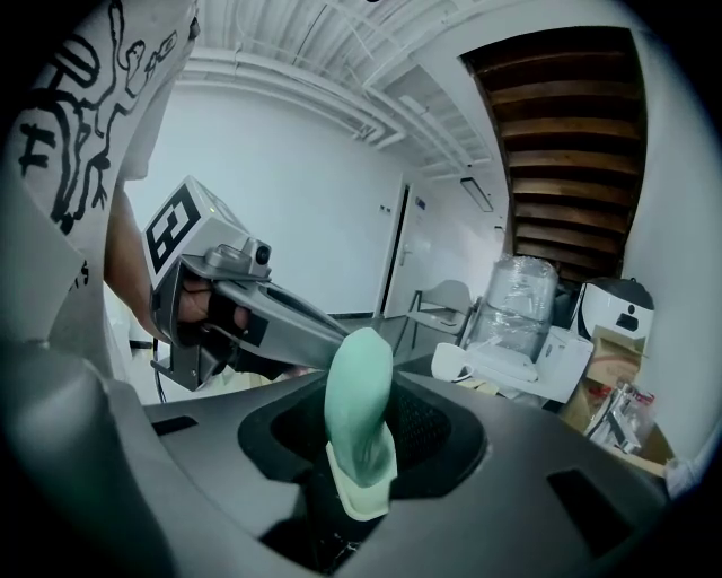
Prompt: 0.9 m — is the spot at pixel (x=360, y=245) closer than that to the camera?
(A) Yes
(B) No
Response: (B)

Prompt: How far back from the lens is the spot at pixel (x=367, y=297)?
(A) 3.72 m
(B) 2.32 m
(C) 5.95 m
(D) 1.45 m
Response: (B)

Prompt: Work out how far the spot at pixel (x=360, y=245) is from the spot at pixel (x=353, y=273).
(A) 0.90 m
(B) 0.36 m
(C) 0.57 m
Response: (B)

